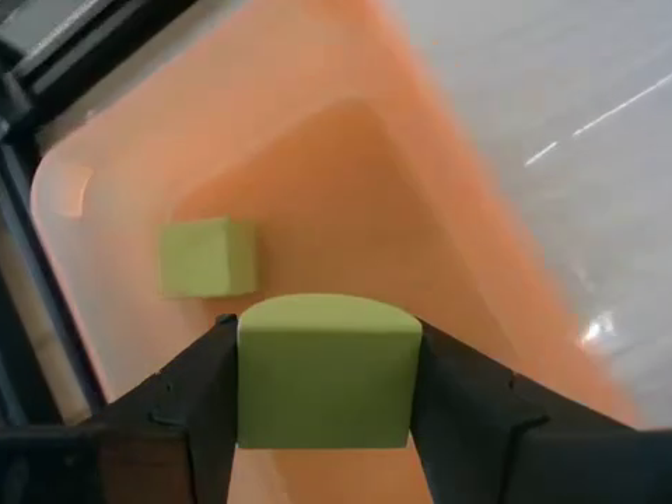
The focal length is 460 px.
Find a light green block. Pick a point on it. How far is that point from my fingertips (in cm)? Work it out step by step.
Where the fingertips would meet: pixel (322, 335), depth ≈ 11.0 cm
Light green block: pixel (209, 251), depth ≈ 17.7 cm
Forward = object depth - fingertip depth = 17.7 - 11.0 = 6.7 cm
Right of the fingertips ≈ -3.8 cm
Down from the fingertips ≈ -2.1 cm
Distance = √(forward² + right² + down²) = √(6.7² + (-3.8)² + (-2.1)²) = 8.0 cm
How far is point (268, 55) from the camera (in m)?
0.210
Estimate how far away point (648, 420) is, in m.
0.160
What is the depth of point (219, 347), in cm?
8.6
